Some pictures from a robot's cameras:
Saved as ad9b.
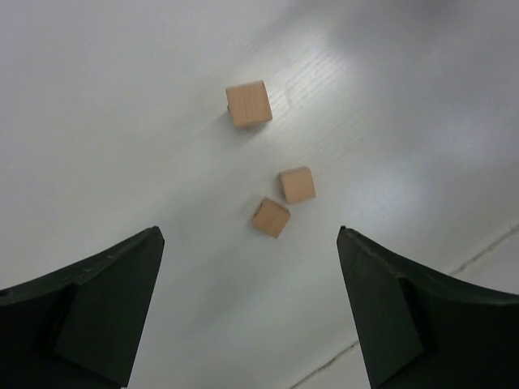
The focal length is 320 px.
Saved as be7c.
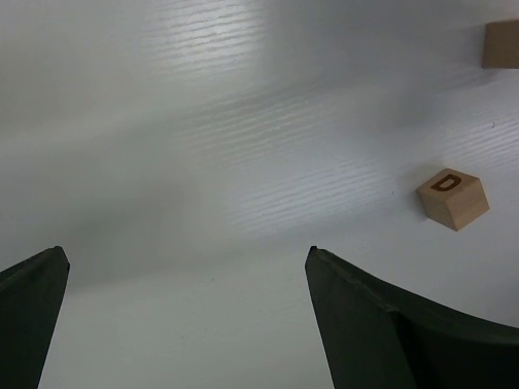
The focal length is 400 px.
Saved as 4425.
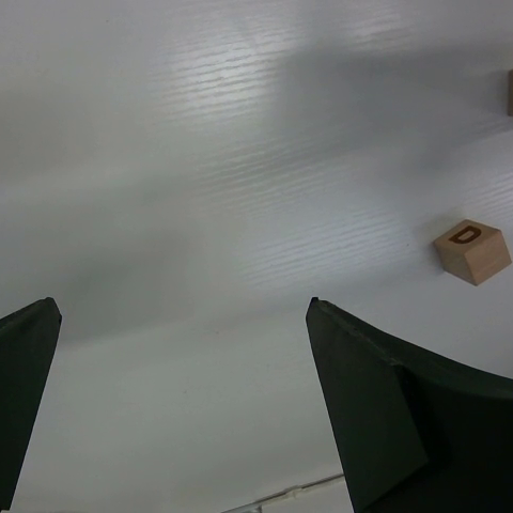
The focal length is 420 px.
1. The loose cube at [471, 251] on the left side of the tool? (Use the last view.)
No
